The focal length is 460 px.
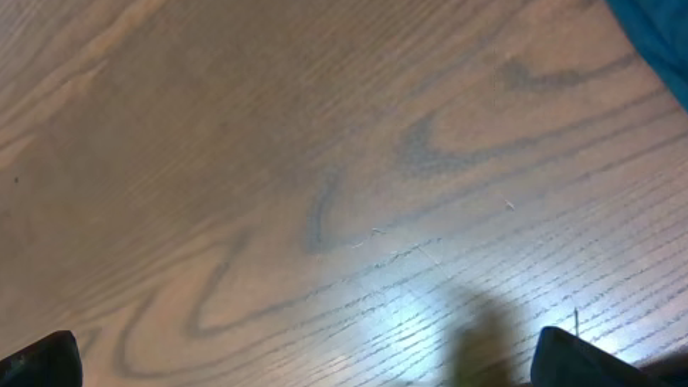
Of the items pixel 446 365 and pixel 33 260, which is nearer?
pixel 446 365

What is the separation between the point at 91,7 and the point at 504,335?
39.7cm

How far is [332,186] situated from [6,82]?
0.325 meters

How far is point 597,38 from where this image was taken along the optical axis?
0.269m

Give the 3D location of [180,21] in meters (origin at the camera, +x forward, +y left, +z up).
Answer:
(0.337, 0.123, 0.129)

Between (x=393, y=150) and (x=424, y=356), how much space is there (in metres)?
0.145

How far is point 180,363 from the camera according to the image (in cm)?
38.9

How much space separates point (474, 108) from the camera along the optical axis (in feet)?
0.959

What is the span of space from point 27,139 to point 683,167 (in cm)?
49.6

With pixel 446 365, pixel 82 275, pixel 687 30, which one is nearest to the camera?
pixel 687 30

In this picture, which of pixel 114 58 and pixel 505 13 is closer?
pixel 505 13

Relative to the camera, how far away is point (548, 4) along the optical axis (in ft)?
0.895

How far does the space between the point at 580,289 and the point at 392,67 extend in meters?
0.180

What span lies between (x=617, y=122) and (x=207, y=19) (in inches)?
10.82

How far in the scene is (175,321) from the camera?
0.384 m

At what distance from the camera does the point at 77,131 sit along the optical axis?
1.250 ft

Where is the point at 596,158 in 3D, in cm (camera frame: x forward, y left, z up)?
(27.9, -14.5, 2.0)

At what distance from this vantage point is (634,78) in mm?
268

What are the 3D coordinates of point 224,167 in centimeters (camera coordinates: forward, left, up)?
(34.6, 9.2, 1.9)

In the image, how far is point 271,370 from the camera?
364mm

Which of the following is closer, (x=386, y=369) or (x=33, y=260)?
(x=386, y=369)

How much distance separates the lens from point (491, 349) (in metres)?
0.314

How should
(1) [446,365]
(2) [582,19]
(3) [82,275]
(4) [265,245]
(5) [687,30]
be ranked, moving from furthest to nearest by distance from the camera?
(3) [82,275] > (4) [265,245] > (1) [446,365] > (2) [582,19] > (5) [687,30]
